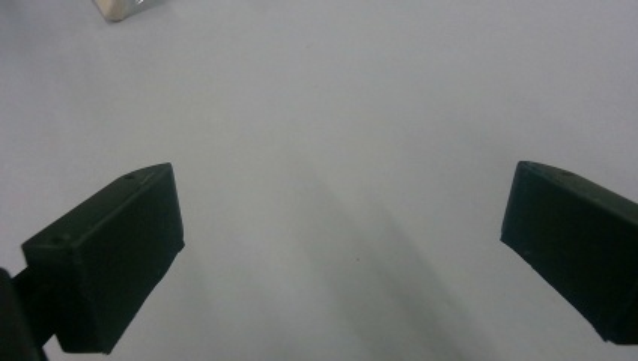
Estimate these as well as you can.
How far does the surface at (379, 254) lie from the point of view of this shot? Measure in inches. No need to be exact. 6 in.
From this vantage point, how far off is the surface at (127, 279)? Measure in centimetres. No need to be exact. 7 cm.
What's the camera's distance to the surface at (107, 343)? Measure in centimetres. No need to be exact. 6 cm.
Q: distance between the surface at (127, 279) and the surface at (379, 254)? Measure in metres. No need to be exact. 0.10 m.
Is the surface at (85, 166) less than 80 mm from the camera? No.
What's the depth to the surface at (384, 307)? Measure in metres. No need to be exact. 0.13 m.
